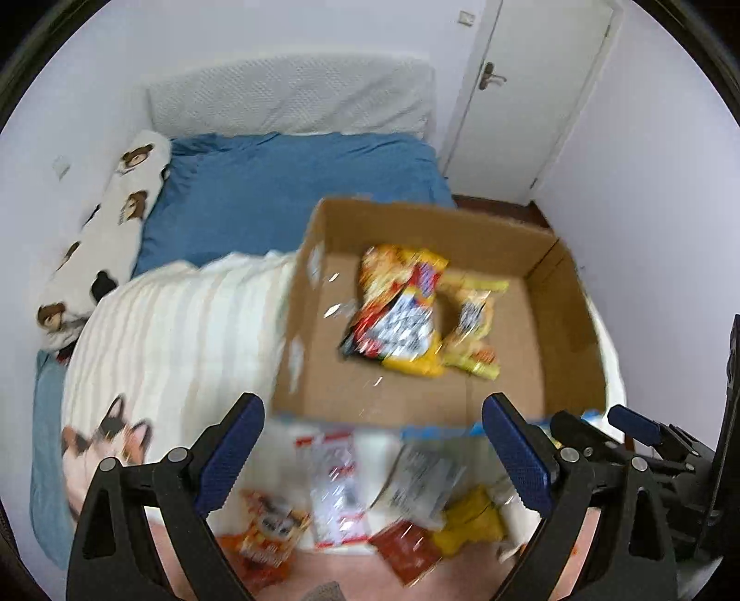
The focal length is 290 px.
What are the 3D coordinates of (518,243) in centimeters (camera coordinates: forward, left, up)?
(34.7, -20.4, 9.6)

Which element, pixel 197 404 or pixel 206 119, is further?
pixel 206 119

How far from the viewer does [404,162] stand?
1.07 metres

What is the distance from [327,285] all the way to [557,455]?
1.097 feet

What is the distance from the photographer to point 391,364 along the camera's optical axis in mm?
314

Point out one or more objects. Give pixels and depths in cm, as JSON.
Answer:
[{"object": "blue sheet", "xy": [277, 199], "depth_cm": 93.7}, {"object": "smaller yellow snack bag", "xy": [474, 323], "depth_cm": 31.3}, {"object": "open cardboard box", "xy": [571, 295], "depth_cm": 30.4}, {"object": "striped white blanket", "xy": [185, 333], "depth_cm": 30.1}, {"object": "white door", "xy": [522, 92], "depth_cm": 111.2}, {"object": "red-yellow noodle packet", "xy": [400, 309], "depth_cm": 31.6}]

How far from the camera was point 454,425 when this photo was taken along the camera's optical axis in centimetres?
29.6

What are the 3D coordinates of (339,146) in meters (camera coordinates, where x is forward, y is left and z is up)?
(1.124, 0.142, 0.751)

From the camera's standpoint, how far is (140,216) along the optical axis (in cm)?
75.3

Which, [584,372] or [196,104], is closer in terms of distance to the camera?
[584,372]

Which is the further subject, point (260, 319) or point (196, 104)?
point (196, 104)

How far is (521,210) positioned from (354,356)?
2.09 m

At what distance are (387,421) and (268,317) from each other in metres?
0.19

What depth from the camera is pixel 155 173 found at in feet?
2.70

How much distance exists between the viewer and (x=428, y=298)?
324 millimetres

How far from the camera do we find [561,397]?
294mm

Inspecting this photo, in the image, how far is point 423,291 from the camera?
32.7 centimetres
